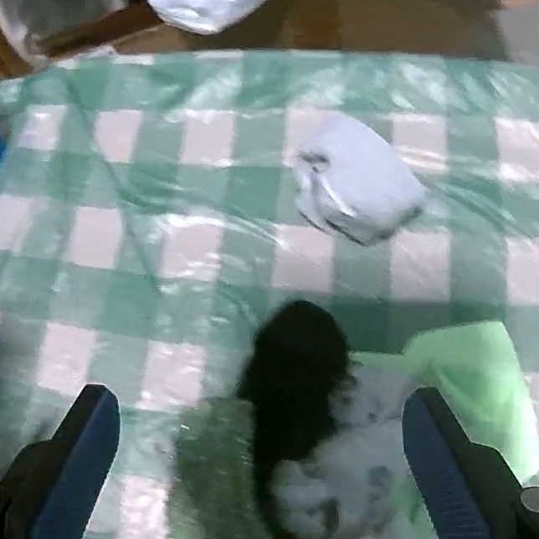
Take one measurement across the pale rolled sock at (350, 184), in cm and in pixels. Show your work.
Actual span ≈ 6.4 cm
Opposite edges: (300, 138), (399, 228)
Span in pixels = √((399 - 300)² + (228 - 138)²) = 134 px
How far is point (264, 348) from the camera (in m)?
0.194
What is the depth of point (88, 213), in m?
0.281
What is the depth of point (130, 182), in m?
0.286
